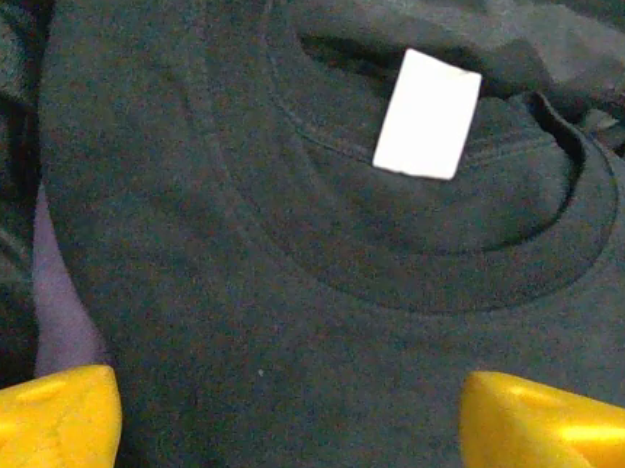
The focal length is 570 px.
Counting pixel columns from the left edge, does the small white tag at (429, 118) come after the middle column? Yes
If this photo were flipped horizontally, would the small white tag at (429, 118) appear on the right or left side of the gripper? Left
